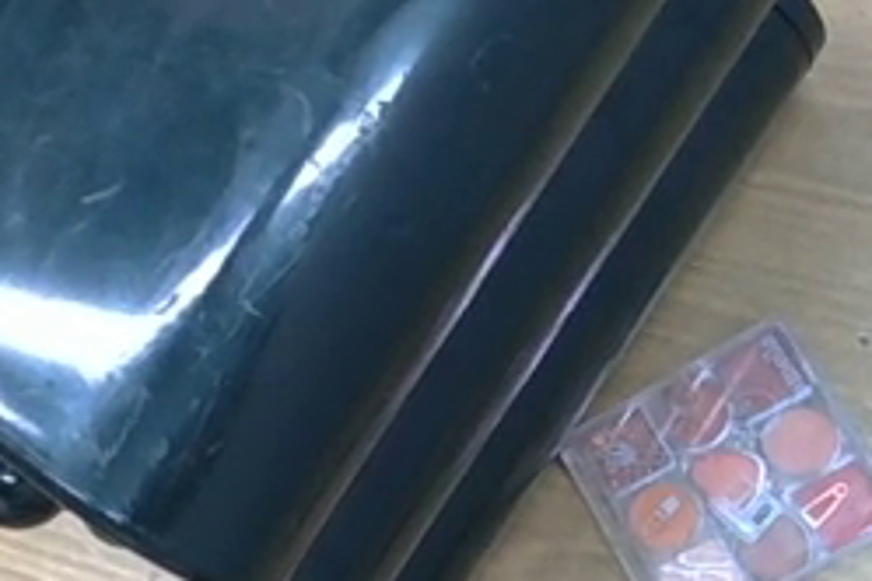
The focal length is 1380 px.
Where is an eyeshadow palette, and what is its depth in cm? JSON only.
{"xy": [730, 484], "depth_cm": 37.6}
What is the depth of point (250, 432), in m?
0.25
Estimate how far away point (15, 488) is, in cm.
34.7
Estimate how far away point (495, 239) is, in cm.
25.9
